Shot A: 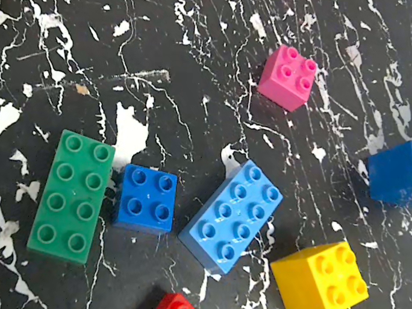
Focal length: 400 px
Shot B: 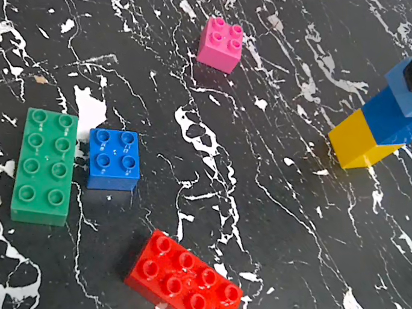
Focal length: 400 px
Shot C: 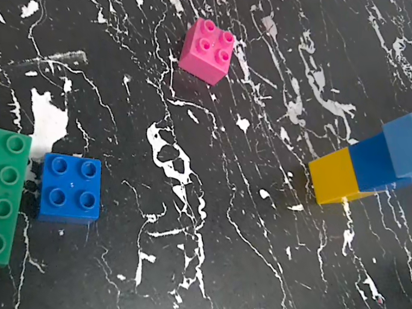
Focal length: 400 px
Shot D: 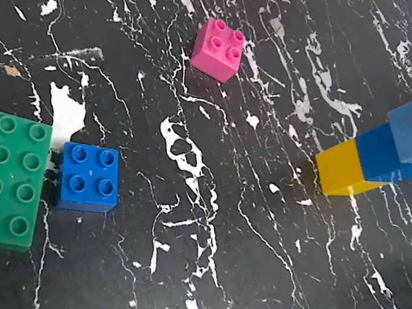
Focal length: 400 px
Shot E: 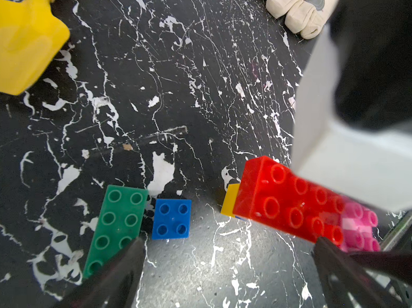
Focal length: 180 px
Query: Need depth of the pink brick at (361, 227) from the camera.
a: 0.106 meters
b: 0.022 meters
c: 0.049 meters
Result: a
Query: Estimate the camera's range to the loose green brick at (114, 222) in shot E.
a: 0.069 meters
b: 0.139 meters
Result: b
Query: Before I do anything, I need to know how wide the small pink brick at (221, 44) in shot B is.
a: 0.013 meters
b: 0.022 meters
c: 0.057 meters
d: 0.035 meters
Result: d
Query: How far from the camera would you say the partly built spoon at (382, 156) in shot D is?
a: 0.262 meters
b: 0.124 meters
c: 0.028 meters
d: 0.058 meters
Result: a
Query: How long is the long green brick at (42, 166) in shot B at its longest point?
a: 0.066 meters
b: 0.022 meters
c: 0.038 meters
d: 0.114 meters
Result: a
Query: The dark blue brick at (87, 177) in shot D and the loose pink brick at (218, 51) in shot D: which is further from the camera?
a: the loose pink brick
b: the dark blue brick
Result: a
